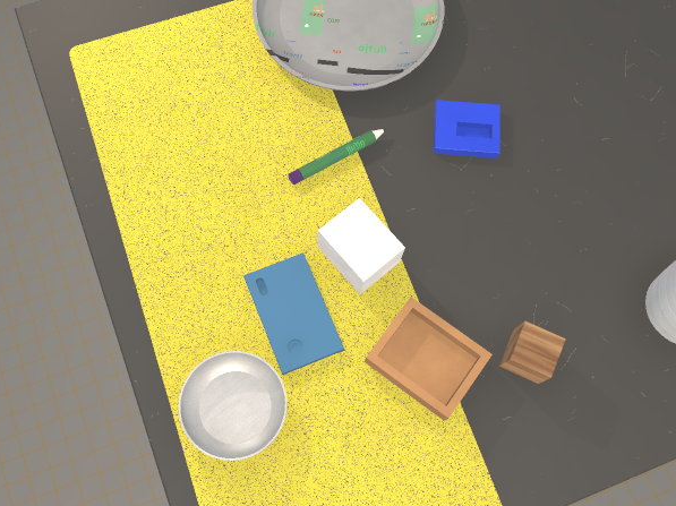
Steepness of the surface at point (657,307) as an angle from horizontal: 84°
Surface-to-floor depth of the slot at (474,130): 10 mm
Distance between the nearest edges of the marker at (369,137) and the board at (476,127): 53 mm
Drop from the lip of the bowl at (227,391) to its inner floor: 23 mm
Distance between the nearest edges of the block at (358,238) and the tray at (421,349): 37 mm
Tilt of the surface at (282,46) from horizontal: 23°
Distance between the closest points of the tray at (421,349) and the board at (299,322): 22 mm
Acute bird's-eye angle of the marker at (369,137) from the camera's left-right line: 31°
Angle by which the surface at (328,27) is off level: 0°
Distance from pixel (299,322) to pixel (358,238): 100 mm
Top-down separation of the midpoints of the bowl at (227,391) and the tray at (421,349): 190 mm
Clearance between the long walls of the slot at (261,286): 8 mm
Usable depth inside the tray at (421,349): 16 mm
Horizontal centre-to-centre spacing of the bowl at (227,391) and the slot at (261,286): 120 mm
